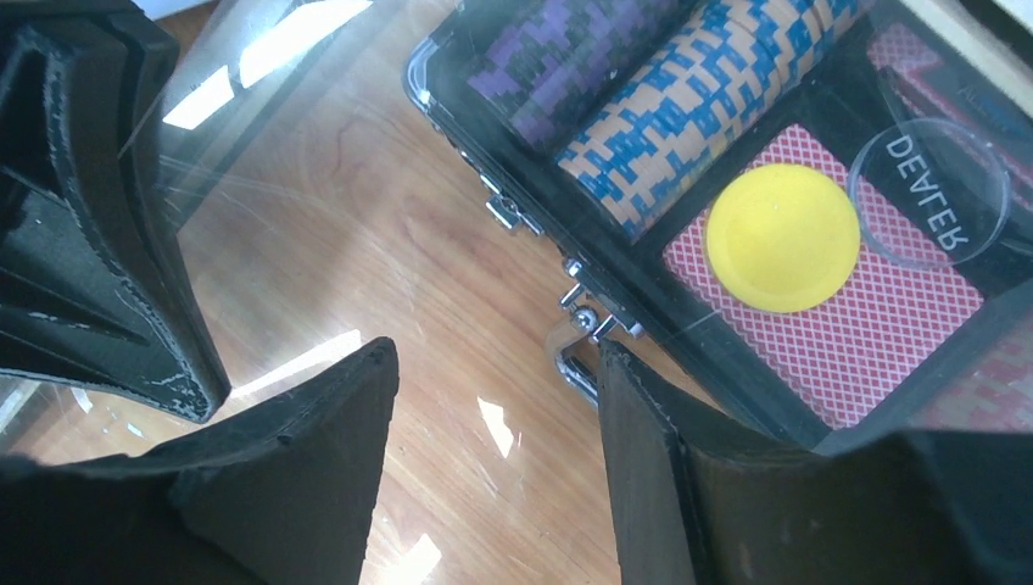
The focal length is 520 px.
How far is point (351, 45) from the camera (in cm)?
21.2
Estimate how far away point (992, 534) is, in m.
0.030
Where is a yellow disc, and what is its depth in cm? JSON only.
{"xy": [783, 228], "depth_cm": 17.2}
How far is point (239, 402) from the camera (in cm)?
21.9
